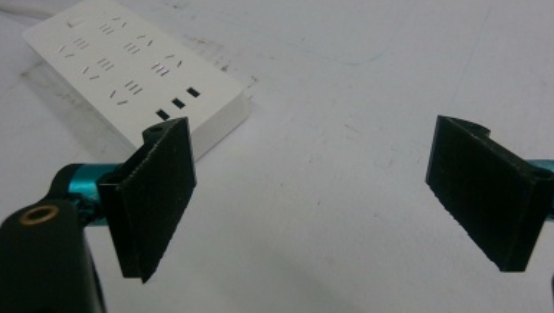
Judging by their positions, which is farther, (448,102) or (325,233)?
(448,102)

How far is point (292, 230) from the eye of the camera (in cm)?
20.2

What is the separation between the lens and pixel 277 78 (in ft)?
0.902

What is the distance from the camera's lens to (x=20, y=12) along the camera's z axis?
0.353 m

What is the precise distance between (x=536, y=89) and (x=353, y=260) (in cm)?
20.7

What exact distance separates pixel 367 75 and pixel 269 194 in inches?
5.39

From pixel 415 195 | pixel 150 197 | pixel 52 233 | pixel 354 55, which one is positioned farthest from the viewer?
pixel 354 55

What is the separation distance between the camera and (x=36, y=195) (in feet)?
0.746

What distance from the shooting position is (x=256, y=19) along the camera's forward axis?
321 millimetres

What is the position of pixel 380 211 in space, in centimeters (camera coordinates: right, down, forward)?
(6.8, 3.6, 20.4)

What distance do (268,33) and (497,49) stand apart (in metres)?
0.210

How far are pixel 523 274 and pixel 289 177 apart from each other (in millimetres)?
151

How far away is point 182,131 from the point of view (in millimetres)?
104

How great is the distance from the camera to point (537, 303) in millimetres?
168

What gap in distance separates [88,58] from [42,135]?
7.3 centimetres

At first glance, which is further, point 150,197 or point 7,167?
point 7,167

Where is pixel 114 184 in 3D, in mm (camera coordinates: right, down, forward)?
(-37, 6, 71)

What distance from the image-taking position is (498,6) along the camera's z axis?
30.0 centimetres

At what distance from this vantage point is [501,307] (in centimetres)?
16.9

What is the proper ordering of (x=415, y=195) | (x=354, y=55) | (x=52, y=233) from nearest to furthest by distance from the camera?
(x=52, y=233) → (x=415, y=195) → (x=354, y=55)

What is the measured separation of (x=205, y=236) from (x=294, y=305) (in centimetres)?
7.0

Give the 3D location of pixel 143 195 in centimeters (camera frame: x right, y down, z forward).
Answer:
(-3.4, 1.0, 7.9)

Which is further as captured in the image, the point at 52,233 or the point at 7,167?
the point at 7,167
